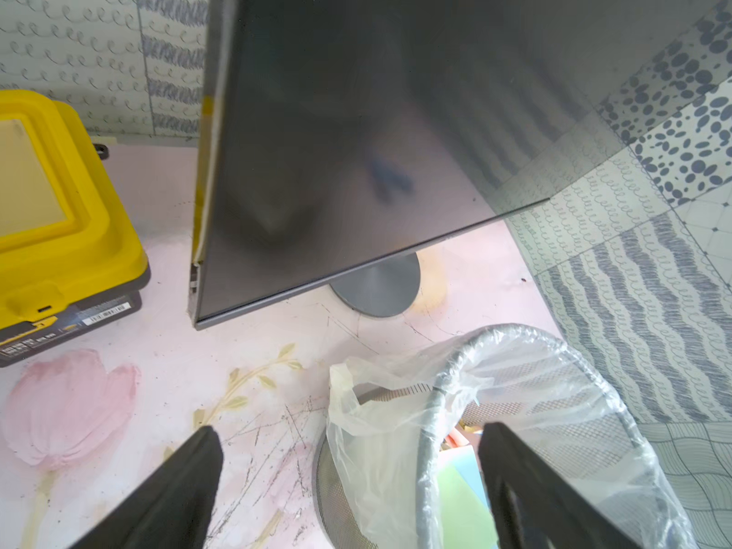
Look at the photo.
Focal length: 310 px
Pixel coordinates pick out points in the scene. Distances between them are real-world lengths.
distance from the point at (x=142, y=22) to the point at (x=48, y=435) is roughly 44.0 cm
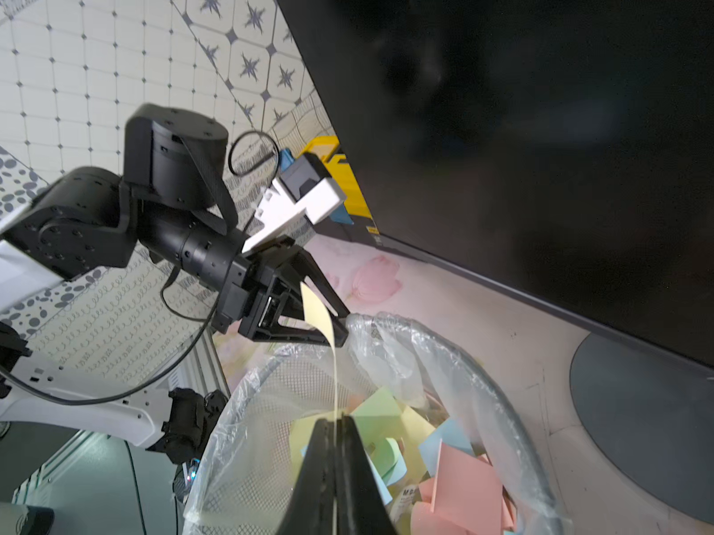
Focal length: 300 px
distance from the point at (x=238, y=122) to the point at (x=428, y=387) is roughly 62.3 cm
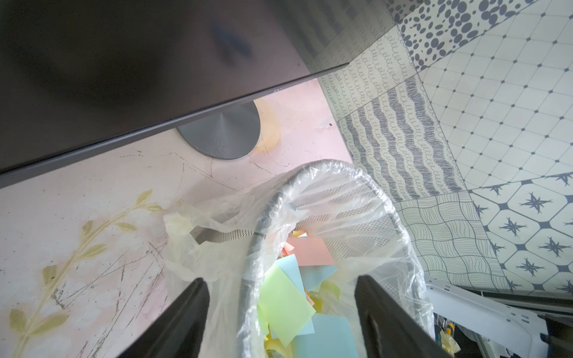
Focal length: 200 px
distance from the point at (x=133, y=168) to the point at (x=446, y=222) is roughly 86.5 cm
